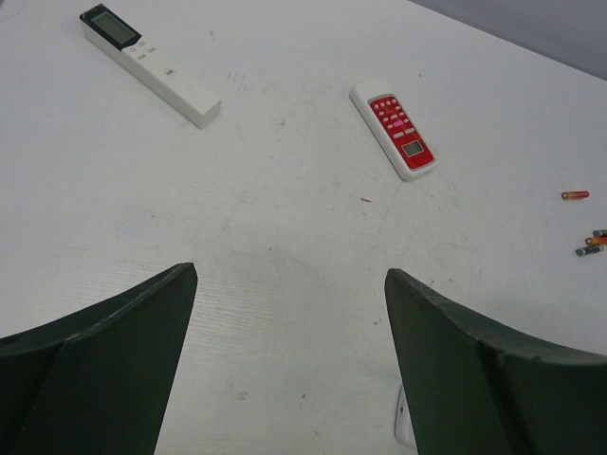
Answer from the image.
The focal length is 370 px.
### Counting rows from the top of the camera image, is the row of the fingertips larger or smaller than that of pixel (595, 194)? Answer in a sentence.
The row number is larger for the fingertips.

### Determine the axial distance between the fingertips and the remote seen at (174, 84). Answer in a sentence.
The forward offset of the remote seen at (174, 84) from the gripper's fingertips along the approach axis is 25.1 centimetres.

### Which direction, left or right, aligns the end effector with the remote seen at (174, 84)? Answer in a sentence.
To reach the remote seen at (174, 84), the hand has to go left.

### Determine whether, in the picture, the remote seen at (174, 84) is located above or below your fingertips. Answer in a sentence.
In the picture, the remote seen at (174, 84) is above the fingertips.

